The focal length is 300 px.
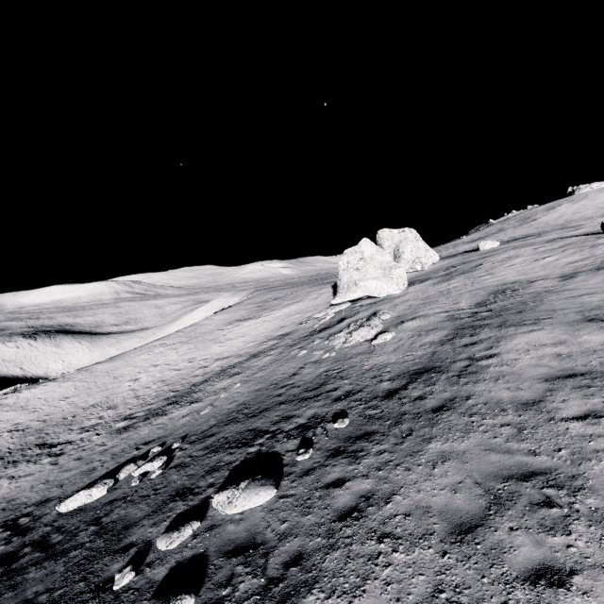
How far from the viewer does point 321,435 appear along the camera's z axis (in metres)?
9.98

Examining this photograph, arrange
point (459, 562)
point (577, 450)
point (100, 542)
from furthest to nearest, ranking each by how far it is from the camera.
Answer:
1. point (100, 542)
2. point (577, 450)
3. point (459, 562)

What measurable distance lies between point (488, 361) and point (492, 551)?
23.0 ft

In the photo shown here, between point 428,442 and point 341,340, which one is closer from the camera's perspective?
point 428,442

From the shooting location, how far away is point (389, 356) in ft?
46.7

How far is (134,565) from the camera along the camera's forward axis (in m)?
7.15

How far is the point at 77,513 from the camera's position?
11414 millimetres

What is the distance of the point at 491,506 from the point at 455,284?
69.1 ft

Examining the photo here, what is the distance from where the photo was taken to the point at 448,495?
19.3 feet

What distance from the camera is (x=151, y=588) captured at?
20.9 feet

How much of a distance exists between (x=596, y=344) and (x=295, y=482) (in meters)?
9.98

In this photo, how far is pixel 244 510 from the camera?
7.73 metres

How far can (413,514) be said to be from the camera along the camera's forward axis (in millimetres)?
5727

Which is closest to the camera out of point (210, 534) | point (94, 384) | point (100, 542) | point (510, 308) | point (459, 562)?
point (459, 562)

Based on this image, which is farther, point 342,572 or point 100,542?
point 100,542

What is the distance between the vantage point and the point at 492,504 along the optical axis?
541 cm

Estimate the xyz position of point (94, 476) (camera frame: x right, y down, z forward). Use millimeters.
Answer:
(-10187, 8563, 14852)

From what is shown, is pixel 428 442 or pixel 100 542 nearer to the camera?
pixel 428 442

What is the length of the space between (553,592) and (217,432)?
40.9 ft

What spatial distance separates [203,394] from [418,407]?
16945 mm

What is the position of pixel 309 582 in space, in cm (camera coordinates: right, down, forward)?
(12, 479, 515)

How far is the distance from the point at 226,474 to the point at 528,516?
821 centimetres

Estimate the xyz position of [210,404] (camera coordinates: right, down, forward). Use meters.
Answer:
(-5.67, 6.38, 18.81)
